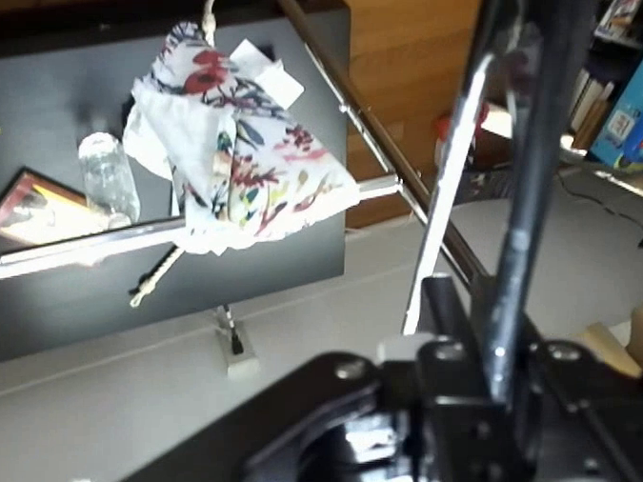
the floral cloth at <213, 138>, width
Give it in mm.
around 227 mm

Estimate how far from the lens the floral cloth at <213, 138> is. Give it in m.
around 0.690 m

